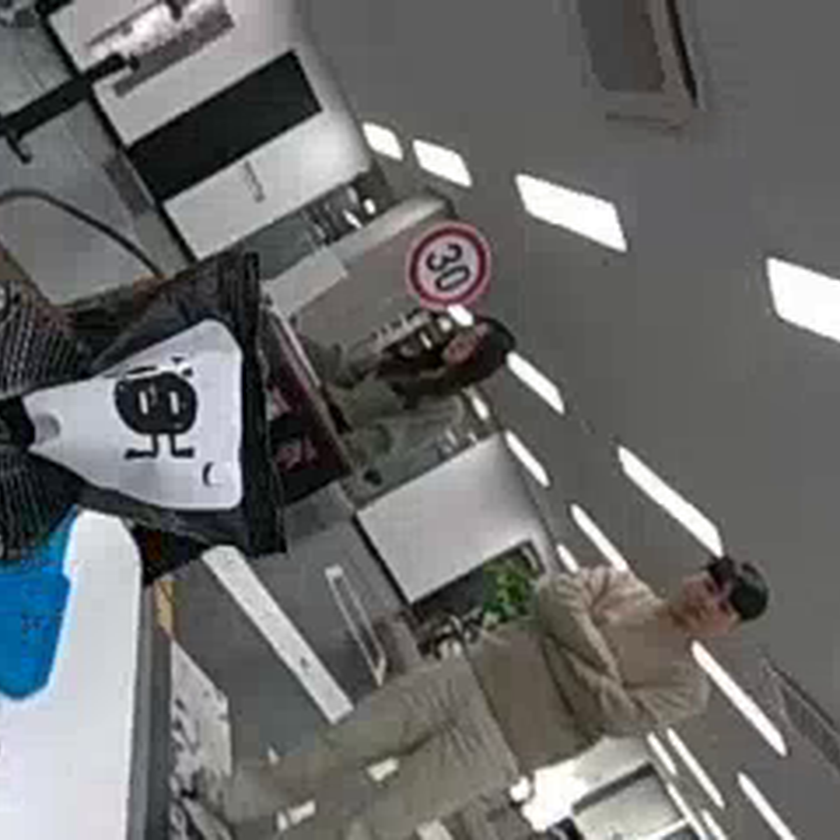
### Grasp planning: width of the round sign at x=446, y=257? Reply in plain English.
1.5ft wide.

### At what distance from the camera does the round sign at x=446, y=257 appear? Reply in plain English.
13.0ft.

